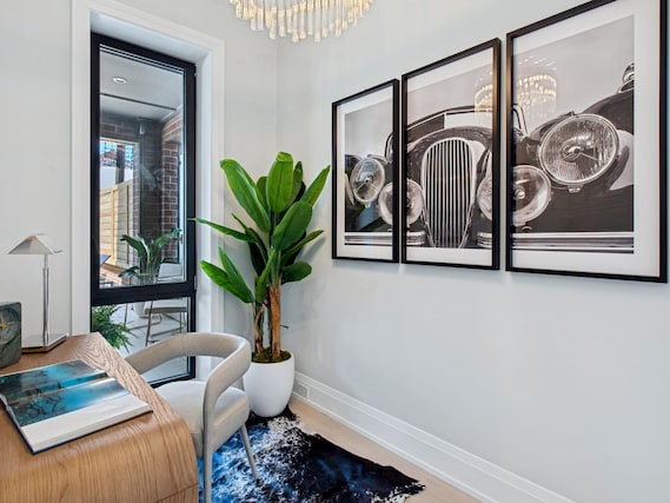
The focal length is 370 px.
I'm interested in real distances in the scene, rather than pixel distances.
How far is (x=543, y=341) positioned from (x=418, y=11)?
5.79 feet

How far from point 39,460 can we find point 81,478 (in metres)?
0.10

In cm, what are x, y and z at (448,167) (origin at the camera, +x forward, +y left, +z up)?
(189, -56, 42)

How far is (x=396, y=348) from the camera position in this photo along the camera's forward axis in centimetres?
216

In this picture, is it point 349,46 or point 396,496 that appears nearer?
point 396,496

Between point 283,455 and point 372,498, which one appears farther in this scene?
point 283,455

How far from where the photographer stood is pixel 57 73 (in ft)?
6.71

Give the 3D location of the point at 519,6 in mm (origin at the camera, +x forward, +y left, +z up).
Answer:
(1641, -792, 1052)

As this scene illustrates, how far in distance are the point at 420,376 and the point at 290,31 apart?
5.77ft

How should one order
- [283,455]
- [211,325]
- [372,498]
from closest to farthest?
[372,498], [283,455], [211,325]

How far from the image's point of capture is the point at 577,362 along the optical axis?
1514 mm

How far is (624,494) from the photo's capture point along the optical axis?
1414mm

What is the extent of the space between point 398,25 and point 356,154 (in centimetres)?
74

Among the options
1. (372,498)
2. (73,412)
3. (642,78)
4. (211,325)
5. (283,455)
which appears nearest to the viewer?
(73,412)

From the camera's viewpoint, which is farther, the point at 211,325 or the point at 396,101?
the point at 211,325

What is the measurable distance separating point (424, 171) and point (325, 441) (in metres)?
1.65

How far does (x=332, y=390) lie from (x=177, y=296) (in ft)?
4.30

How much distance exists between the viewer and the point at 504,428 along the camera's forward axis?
1719mm

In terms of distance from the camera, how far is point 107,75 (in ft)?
7.94

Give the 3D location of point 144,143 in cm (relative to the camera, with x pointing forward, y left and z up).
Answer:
(258, 134, 76)

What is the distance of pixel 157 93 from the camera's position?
2.65 m

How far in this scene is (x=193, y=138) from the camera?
2.77 metres

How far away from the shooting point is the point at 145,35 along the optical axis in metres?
2.38
